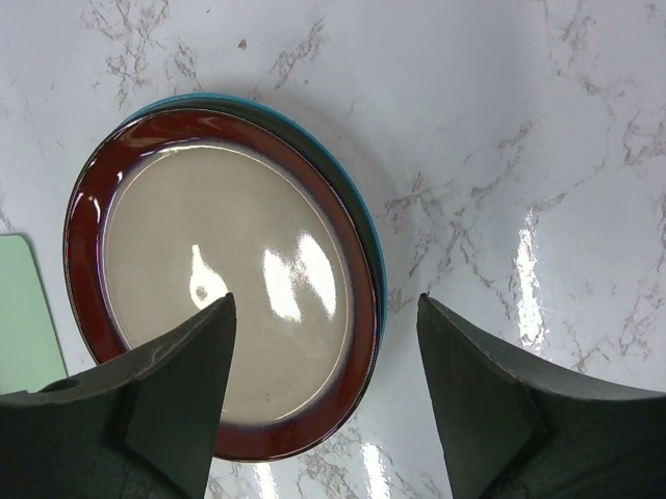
[request] Of the two, the point at x=466, y=340 and the point at x=369, y=55, which is closest to the camera?
[reply] the point at x=466, y=340
[request] is the point at x=517, y=391 closer than 50 millimetres to the camera
[reply] no
[request] What's the depth to the point at x=257, y=208, in millimetres? A rough figure will do. Don't use digits.
[reply] two hundred eighteen millimetres
[request] What distance is the point at x=36, y=377 from the camera at, in millimetres? A rough figure will do. Don't use digits.
[reply] three hundred forty-two millimetres
[request] Which is closest to the camera between the point at x=560, y=19 and the point at x=368, y=452?
[reply] the point at x=560, y=19
